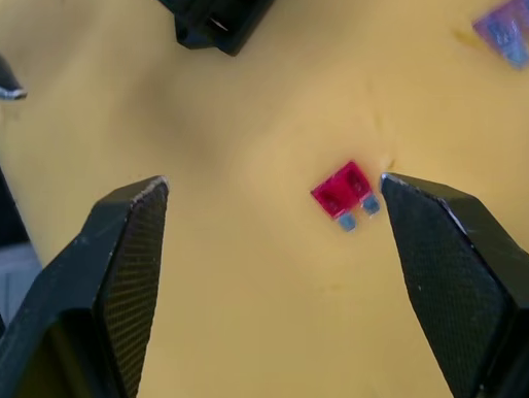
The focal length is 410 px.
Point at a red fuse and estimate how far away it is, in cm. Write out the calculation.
Pixel: (346, 189)
Endpoints: (328, 213), (369, 183)
Span in pixels = sqrt((369 - 328)^2 + (213 - 183)^2) = 51 px
True span ≈ 1.8 cm
Distance = focal length * true span / span in pixels = 410 * 1.8 / 51 = 14.5 cm
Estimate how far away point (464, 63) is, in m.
0.125
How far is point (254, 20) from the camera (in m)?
0.167
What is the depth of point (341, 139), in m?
0.145
